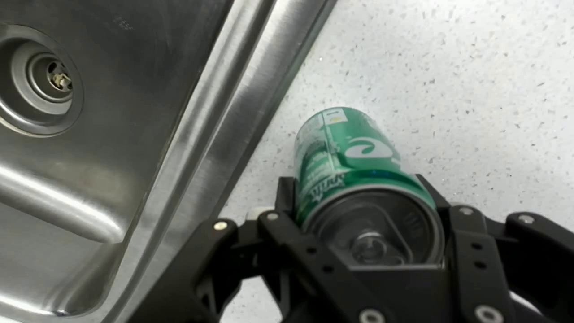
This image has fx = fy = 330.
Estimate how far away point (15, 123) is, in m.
0.35
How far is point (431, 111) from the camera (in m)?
0.22
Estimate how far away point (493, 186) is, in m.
0.24
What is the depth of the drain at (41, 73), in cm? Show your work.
Actual size ≈ 10.5 cm
Edge pixels: (41, 33), (41, 135)
Size in the image = 135 − 33 = 102 px
Depth = focal length × actual size ÷ size in the image = 330 × 10.5 ÷ 102 = 34.0 cm
